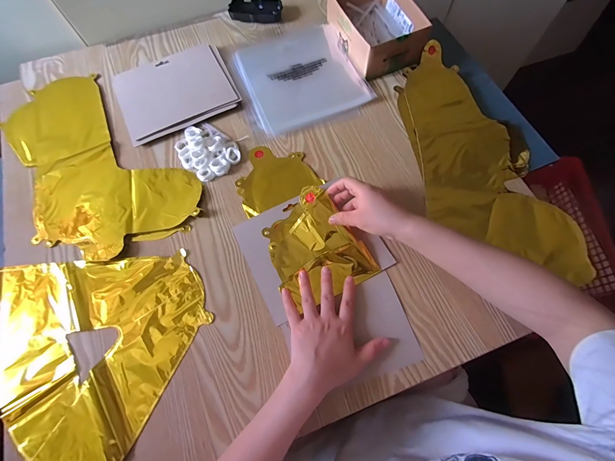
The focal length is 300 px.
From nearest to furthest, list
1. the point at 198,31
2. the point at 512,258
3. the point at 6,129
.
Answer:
the point at 512,258, the point at 6,129, the point at 198,31

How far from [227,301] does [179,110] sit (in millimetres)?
368

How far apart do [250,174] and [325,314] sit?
0.26 meters

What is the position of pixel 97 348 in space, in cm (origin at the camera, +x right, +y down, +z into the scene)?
(-29.0, 16.3, 41.1)

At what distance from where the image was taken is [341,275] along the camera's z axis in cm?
43.5

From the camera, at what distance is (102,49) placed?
632 millimetres

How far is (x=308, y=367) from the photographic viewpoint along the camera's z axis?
34.7 cm

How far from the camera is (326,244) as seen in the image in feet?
1.46

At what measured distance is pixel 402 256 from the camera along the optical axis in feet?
1.45

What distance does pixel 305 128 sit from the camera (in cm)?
53.5

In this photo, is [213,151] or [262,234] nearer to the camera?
[262,234]

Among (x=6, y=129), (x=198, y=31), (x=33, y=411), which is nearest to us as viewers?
(x=33, y=411)

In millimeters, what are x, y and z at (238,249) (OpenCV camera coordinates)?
(-105, 28, 453)

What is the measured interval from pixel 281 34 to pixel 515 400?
2.964 feet

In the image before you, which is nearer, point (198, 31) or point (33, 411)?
point (33, 411)

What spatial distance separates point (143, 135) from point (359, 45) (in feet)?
1.36

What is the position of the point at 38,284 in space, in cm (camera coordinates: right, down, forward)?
(-39.7, 8.0, 44.1)

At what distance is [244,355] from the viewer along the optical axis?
1.312ft

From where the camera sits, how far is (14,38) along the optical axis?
67.4cm

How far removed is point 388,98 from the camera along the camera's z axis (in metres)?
0.55

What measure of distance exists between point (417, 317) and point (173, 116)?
1.754 ft

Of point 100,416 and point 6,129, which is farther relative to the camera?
point 6,129

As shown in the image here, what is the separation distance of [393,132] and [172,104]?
41.0cm
